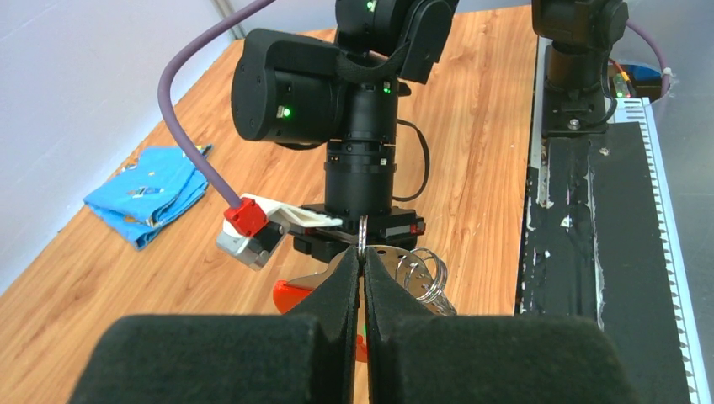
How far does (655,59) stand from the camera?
1.583 ft

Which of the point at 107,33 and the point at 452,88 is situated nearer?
the point at 452,88

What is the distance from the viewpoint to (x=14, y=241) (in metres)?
0.571

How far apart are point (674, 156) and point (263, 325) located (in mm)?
495

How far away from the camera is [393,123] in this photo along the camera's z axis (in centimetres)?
27.8

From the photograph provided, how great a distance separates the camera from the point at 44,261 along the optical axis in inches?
22.30

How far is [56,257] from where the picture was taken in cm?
56.2

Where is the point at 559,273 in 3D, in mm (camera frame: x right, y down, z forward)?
(186, 65, 342)

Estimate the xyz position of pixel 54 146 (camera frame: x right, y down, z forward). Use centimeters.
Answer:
(-52.5, -10.1, 60.9)

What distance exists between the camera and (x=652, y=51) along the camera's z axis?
1.612 ft

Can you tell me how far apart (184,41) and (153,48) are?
8.4cm

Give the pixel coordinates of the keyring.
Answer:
(363, 236)

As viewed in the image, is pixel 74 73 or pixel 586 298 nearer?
pixel 586 298

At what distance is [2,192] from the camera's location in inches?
21.78

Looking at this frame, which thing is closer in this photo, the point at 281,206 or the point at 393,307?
the point at 393,307

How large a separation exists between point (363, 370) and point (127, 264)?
1.800 ft

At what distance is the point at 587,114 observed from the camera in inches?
17.41

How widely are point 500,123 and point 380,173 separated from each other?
0.932 ft
